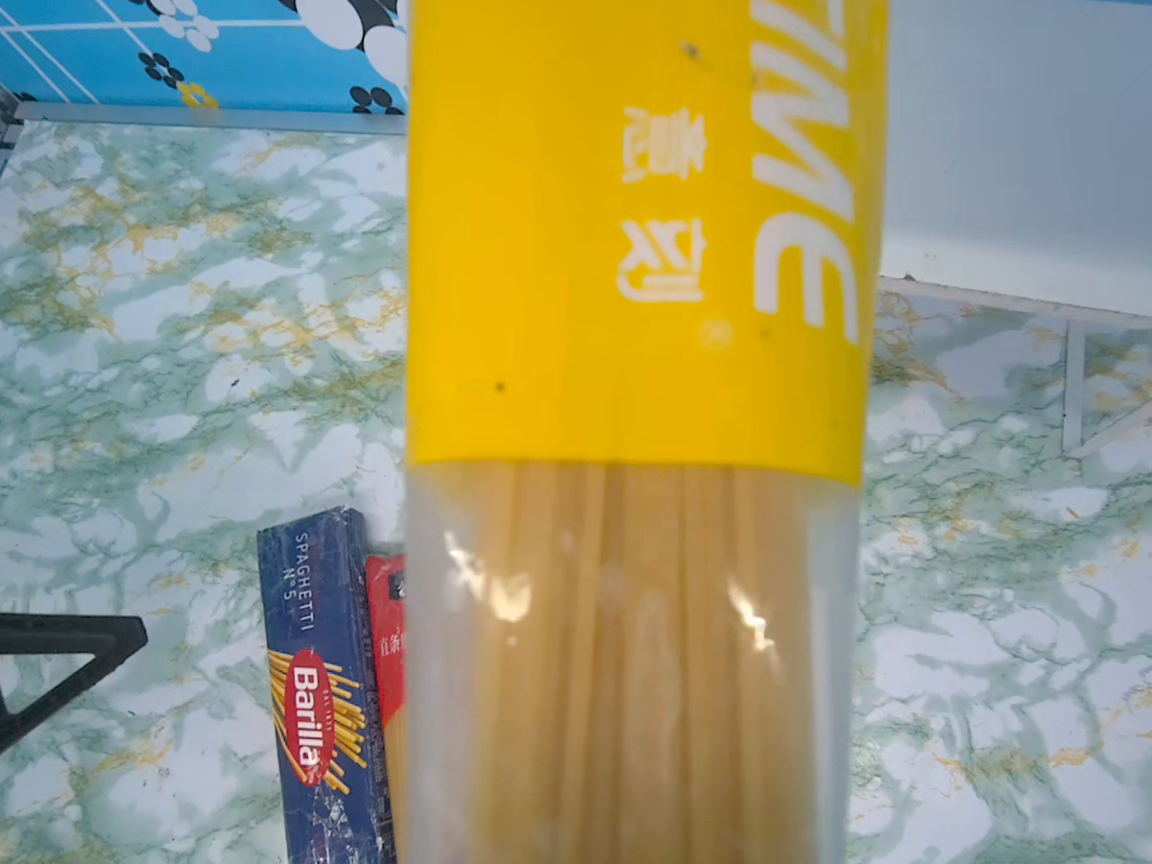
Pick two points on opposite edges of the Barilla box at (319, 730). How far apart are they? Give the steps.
Physical size ≈ 7.1 cm
Edges: (275, 735), (382, 725)
Size in the image = √((382 - 275)² + (735 - 725)²) = 107 px
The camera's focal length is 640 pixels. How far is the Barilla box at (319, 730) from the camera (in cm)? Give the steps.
Depth = focal length × physical size / size in the image = 640 × 7.1 / 107 = 42.5 cm
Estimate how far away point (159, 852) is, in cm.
45.7
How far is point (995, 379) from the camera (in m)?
0.493
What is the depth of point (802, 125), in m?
0.065
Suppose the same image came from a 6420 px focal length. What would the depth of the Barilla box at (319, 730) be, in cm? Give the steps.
Depth = focal length × physical size / size in the image = 6420 × 7.1 / 107 = 426.0 cm
